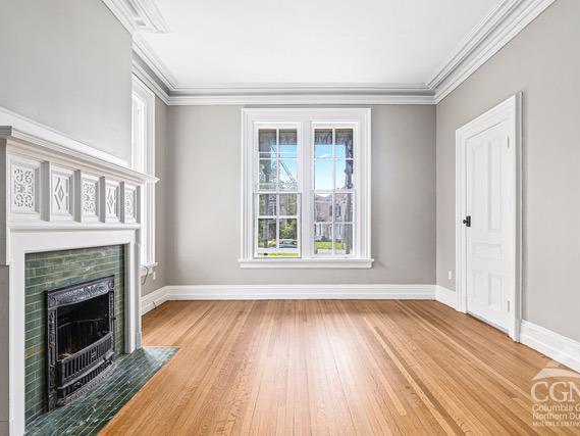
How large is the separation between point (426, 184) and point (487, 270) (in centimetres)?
171

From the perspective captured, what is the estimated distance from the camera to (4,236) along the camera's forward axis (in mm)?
1682

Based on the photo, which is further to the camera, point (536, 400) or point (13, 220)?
point (536, 400)

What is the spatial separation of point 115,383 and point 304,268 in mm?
3061

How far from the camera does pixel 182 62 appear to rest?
4.34 metres

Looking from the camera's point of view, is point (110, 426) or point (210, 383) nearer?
point (110, 426)

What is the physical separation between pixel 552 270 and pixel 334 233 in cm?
278

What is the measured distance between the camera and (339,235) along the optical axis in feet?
17.1

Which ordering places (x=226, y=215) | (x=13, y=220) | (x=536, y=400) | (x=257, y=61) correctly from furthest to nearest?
(x=226, y=215) → (x=257, y=61) → (x=536, y=400) → (x=13, y=220)

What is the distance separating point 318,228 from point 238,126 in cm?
184

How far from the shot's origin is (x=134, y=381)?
2455 mm

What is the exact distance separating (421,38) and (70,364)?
4171mm

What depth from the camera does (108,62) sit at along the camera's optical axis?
2853 millimetres

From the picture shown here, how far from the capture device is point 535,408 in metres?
2.07

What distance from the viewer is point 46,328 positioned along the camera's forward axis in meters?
2.01

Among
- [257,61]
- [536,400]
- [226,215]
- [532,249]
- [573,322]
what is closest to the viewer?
[536,400]

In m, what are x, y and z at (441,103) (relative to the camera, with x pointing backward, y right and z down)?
(-4.97, 2.09, -1.57)

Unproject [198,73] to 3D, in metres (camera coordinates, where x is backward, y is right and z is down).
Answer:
(-4.61, -1.16, -1.84)

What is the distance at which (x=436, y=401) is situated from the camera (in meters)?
2.16

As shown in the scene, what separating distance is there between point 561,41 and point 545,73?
0.25 metres

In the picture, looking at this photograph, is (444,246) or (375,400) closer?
(375,400)

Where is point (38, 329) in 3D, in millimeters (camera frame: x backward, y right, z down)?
(-1953, -1351, 597)

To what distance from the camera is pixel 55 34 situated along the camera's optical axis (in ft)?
7.33
